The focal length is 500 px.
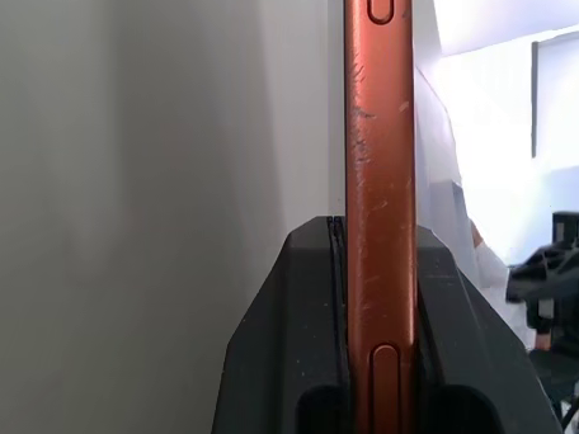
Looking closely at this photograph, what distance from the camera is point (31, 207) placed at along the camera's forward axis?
100 millimetres

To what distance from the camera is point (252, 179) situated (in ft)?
0.57

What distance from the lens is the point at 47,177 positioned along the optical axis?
0.10 m

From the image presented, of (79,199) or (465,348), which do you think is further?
(79,199)

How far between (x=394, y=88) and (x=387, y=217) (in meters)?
0.02

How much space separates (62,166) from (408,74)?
0.255ft

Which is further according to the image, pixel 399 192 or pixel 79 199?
pixel 79 199

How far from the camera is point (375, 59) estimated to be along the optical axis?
0.06m

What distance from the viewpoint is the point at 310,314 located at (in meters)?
0.07

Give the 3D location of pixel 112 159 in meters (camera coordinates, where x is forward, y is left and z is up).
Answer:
(0.119, 0.042, 0.014)

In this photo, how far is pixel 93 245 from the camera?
11.0 centimetres

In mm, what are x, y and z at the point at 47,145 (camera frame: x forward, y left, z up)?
(105, 50, 15)

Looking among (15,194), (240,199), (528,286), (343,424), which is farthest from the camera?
(528,286)

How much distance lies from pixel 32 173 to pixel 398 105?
76mm

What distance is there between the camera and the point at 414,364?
62 millimetres

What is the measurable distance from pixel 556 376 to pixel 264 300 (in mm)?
214

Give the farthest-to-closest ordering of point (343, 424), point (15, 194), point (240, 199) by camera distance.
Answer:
1. point (240, 199)
2. point (15, 194)
3. point (343, 424)

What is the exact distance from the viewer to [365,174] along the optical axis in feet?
0.20

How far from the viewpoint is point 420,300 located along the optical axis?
0.224ft

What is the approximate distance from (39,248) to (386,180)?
0.07m

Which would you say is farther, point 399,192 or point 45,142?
point 45,142

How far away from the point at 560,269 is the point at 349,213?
0.725ft

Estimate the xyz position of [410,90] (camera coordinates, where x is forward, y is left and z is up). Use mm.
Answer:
(64, -16, 16)
